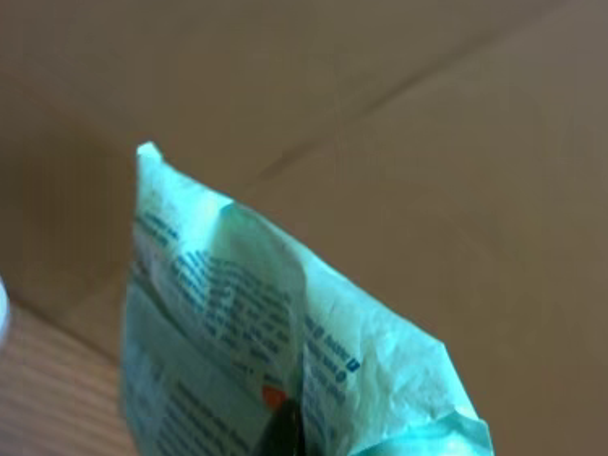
(1) Depth estimate for pixel (333, 25), please. Use mm. No need to be exact. Tell me briefly.
Solution: From the lens, pixel (333, 25) is about 198 mm away.
(2) Estimate the camera's range to pixel (138, 409). Use mm. No need to be exact. Answer in a sentence.
Solution: In this image, the depth of pixel (138, 409) is roughly 119 mm.
(3) Tell me how far into the scene pixel (218, 98) sits, measured from the camera. Use mm. No need to be exact. Answer in a sentence.
Solution: In this image, the depth of pixel (218, 98) is roughly 223 mm.
(4) Is pixel (466, 145) nearer to the camera than pixel (31, 242), or the other way round? Answer in a sentence.
Solution: In the comparison between pixel (31, 242) and pixel (466, 145), the closer to the camera is pixel (466, 145).
(5) What's the distance from my viewpoint to pixel (72, 427)? Use mm. No need to be exact. Tell me briefly.
Solution: The scene depth at pixel (72, 427) is 295 mm.
(6) is the camera less than 100 mm away from pixel (122, 455)
Solution: no
